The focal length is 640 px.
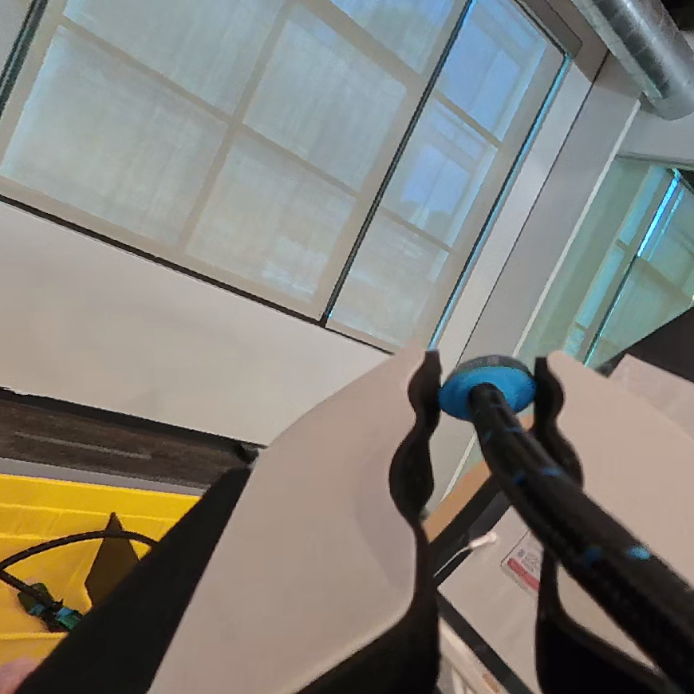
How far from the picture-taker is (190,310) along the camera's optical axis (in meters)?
3.21

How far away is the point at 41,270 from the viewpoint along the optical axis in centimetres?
293.2

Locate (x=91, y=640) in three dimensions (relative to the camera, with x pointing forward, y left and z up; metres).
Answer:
(0.076, 0.026, -0.033)

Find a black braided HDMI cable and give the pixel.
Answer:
[624, 561]

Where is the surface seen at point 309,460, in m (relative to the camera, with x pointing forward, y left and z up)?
(0.099, 0.004, -0.018)

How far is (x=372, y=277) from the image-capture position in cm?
363.0

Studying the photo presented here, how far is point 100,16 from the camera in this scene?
2836 mm

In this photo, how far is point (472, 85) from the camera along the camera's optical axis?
3555 millimetres

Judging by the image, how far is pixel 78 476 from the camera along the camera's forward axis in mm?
875

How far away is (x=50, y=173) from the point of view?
9.558 feet

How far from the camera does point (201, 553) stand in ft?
0.28
